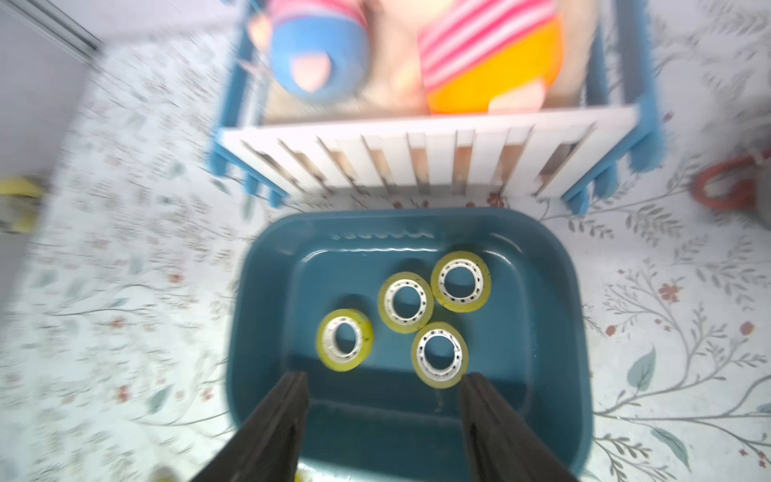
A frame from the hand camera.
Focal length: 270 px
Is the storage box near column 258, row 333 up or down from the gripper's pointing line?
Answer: down
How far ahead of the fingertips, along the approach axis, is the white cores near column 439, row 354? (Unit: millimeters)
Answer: approx. 105mm
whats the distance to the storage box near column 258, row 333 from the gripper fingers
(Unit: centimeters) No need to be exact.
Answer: approx. 18cm
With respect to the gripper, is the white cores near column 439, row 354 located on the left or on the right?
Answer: right
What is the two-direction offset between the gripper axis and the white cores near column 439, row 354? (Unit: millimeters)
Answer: 49mm to the right and 102mm down
